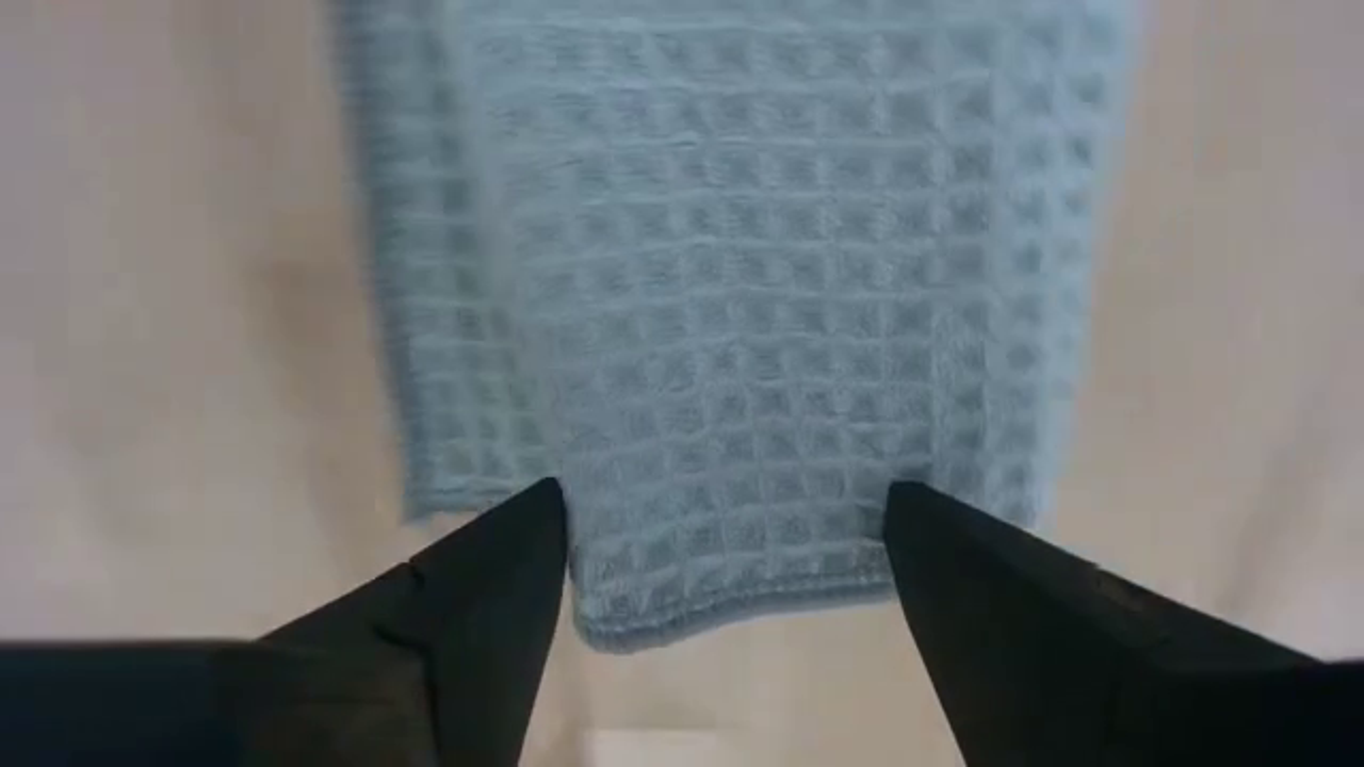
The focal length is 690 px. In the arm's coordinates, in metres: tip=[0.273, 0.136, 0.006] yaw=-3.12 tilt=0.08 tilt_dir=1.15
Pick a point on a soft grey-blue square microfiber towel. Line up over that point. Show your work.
Soft grey-blue square microfiber towel: pixel (732, 203)
Where the gripper would land: (745, 487)
Offset right in the picture ~ -0.004 m
Offset up in the picture ~ 0.045 m
Picture right, in the arm's axes = (cos(yaw), sin(yaw)) = (cos(-3.12), sin(-3.12)) = (-1.000, -0.022)
Picture up, in the arm's axes = (-sin(yaw), cos(yaw)) = (0.022, -1.000)
Move = offset right * picture right + offset up * picture up = -0.004 * (-1.000, -0.022) + 0.045 * (0.022, -1.000) = (0.005, -0.045) m
Target = tip + move = (0.273, 0.136) + (0.005, -0.045) = (0.278, 0.091) m
Length of the move = sqrt(0.005**2 + (-0.045)**2) = 0.045 m
Lined up to begin with (within 0.02 m)? 0.045 >= 0.02, so no
